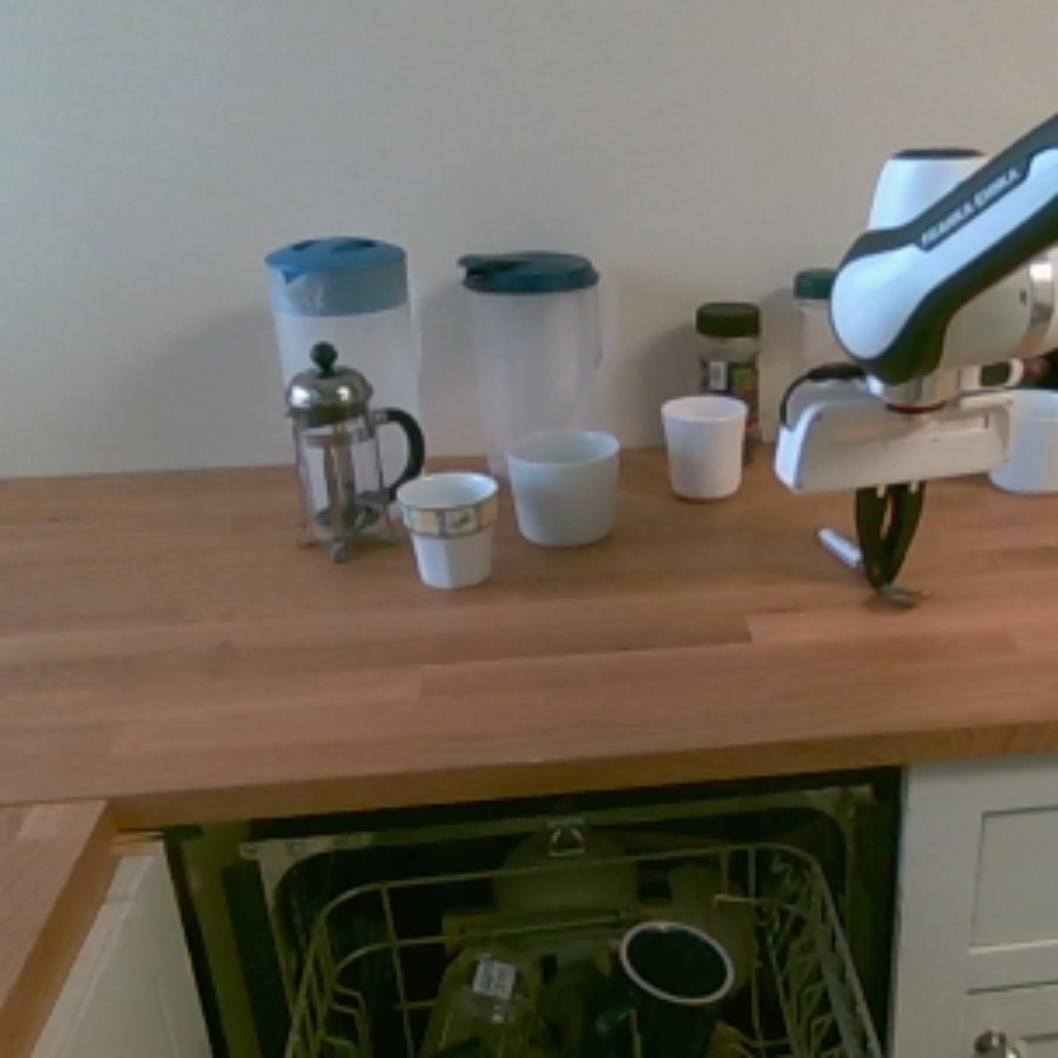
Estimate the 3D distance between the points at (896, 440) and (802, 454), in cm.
8.0
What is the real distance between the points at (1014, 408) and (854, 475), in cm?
14.0
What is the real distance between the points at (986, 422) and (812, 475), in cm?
15.3
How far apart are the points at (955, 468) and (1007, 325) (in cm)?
21.0
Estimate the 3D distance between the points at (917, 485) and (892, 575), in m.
0.082
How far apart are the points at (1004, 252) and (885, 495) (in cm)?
32.2
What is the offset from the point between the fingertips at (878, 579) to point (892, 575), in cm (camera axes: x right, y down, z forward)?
1.0, -0.3, -1.1
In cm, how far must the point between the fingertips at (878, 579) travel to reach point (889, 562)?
1.9
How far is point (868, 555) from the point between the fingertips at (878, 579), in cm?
3.5
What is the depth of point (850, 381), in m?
1.045
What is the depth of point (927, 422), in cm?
107.9
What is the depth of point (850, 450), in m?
1.061
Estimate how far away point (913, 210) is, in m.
0.967
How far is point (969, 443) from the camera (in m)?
1.101
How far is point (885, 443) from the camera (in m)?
1.070
